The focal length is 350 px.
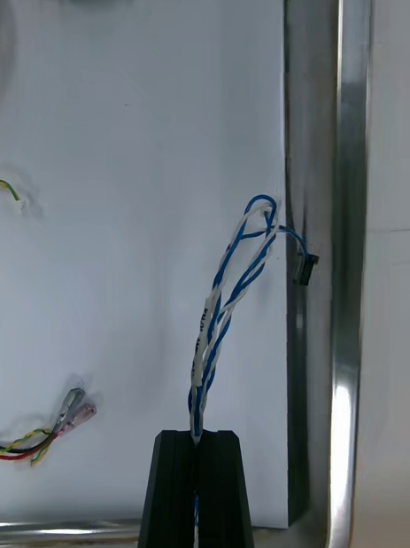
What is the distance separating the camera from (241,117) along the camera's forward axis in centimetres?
14.1

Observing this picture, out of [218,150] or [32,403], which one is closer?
[218,150]

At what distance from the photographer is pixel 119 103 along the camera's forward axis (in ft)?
0.46

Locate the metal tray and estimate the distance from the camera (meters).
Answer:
[347, 254], 0.127 meters

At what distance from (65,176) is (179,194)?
4.9 cm

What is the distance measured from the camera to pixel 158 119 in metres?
0.14

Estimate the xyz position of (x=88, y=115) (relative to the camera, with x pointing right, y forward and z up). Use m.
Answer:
(-0.048, 0.141, 0.065)

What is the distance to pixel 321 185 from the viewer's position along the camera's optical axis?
132 mm

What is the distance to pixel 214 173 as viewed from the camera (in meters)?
0.15

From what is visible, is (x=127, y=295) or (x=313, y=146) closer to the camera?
(x=313, y=146)

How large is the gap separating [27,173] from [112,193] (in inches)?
1.44

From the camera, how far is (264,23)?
0.438 feet

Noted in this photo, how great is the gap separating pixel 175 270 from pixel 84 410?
3.26 inches

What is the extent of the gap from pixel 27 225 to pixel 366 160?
5.40 inches

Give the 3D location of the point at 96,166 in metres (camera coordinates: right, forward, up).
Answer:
(-0.045, 0.145, 0.045)

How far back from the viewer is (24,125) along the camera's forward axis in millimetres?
142

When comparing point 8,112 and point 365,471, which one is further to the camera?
point 365,471

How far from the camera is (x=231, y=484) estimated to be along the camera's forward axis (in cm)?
8.4
